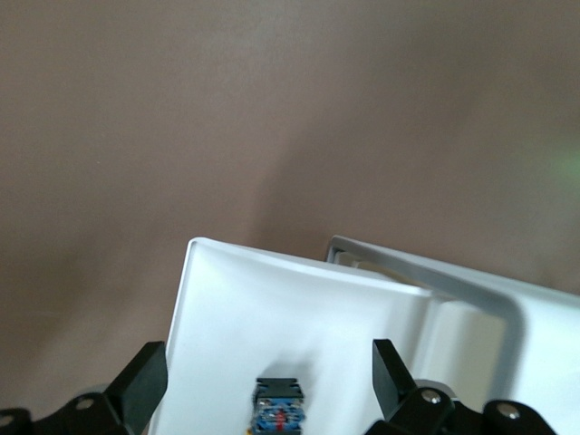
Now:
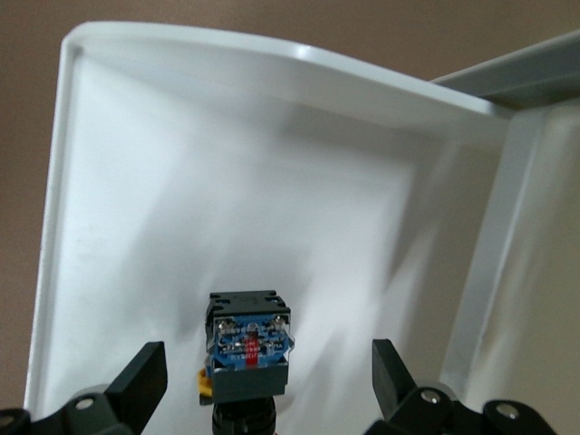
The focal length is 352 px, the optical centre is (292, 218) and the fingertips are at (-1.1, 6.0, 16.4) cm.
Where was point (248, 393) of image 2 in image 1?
out of view
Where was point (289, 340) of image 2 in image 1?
[303, 415]
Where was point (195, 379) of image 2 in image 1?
[242, 434]
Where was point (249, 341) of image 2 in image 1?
[279, 414]
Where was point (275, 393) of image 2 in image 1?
out of view
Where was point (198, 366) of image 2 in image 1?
[245, 426]
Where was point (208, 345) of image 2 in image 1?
[254, 414]
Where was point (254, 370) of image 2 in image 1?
[280, 432]
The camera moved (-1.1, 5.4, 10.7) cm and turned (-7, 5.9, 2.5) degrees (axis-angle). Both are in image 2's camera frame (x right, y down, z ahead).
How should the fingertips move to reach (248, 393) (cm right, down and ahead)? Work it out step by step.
In image 1: out of view, so can't triangulate
Estimated depth ~ 14.7 cm
Right of the camera = (x - centre x) * depth / focal length = (248 - 292) * 14.7 / 352 = -1.8 cm
Down from the camera = (y - centre y) * depth / focal length = (393 - 218) * 14.7 / 352 = 7.3 cm
From the fingertips = (right, down, depth) - fingertips = (-1.8, 7.3, 14.7) - (-1.1, 6.0, 16.4) = (-0.7, 1.3, -1.7) cm
Between the fingers? maybe
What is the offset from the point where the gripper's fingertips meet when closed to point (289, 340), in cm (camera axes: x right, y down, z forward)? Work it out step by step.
In image 1: (303, 415)
Lens distortion: small, but the shift is too small to rely on once the turn is undone
Estimated depth ~ 15.1 cm
Right of the camera = (x - centre x) * depth / focal length = (289 - 292) * 15.1 / 352 = -0.1 cm
Down from the camera = (y - centre y) * depth / focal length = (340 - 218) * 15.1 / 352 = 5.2 cm
From the fingertips = (right, down, depth) - fingertips = (-0.1, 5.2, 15.1) - (-1.1, 6.0, 16.4) = (1.0, -0.8, -1.3) cm
Between the fingers? yes
